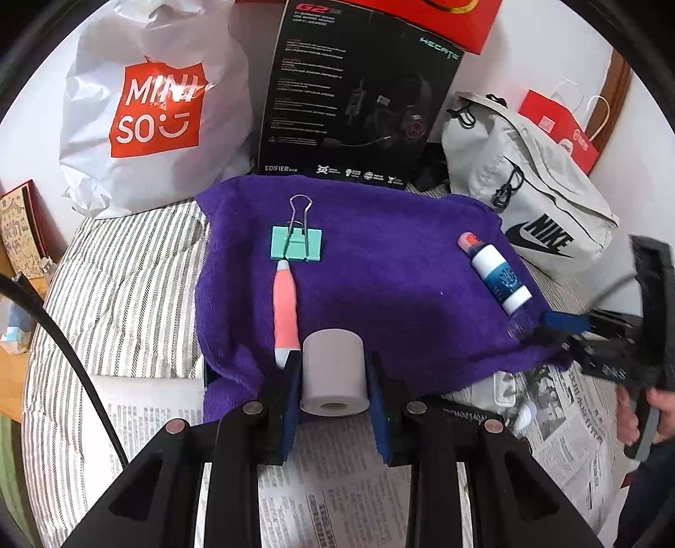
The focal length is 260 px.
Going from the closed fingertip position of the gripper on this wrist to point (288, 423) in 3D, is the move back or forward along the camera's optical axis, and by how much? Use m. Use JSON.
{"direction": "back", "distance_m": 0.053}

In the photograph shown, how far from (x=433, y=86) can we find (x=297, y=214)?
0.756ft

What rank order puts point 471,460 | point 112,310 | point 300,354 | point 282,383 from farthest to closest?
point 112,310 > point 300,354 > point 282,383 > point 471,460

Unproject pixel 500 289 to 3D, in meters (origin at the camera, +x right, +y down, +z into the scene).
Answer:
(0.178, -0.004, 0.235)

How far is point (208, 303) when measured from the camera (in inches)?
5.48

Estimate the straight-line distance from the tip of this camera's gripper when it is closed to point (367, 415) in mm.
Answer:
57

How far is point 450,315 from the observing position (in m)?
0.22

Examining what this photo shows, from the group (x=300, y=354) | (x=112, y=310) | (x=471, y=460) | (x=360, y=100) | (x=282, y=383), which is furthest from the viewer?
(x=360, y=100)

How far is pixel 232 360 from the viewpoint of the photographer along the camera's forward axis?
12.5cm

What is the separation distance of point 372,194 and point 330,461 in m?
0.25

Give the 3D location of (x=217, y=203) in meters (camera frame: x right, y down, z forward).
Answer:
(-0.099, -0.078, 0.199)

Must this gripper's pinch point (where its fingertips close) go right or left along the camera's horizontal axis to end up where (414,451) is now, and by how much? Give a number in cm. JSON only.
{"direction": "right", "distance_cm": 2.4}

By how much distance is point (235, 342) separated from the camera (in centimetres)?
14.0

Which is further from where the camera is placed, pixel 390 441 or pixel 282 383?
pixel 282 383

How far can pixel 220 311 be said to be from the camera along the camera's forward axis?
0.14 metres

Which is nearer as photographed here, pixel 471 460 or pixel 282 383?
pixel 471 460

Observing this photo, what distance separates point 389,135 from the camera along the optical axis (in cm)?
27.3

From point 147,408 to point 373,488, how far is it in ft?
0.49

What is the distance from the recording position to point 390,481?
13.1 cm

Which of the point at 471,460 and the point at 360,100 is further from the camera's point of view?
the point at 360,100

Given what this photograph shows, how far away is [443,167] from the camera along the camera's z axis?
37.3 cm

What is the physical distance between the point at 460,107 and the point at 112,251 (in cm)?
48.5

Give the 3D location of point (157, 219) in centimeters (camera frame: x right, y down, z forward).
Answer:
(-18.2, -7.6, 21.6)

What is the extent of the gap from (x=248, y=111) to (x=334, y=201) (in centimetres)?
13.8

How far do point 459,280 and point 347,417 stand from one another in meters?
0.18

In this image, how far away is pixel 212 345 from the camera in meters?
0.12

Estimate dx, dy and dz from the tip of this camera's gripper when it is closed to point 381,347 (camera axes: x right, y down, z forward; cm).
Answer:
(3.5, 0.5, 5.3)
